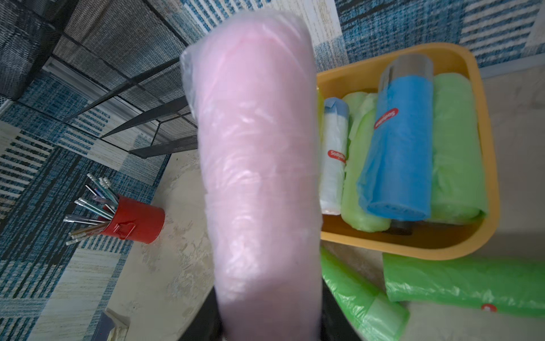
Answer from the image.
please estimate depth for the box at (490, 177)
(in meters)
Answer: Roughly 0.162 m from the viewpoint.
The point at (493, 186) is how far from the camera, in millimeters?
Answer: About 159 mm from the camera.
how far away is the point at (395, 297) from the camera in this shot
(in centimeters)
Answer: Around 19.1 cm.
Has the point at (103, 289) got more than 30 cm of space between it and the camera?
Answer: Yes
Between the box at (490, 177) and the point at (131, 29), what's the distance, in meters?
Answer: Roughly 0.564 m.
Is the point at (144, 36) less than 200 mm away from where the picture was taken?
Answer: No
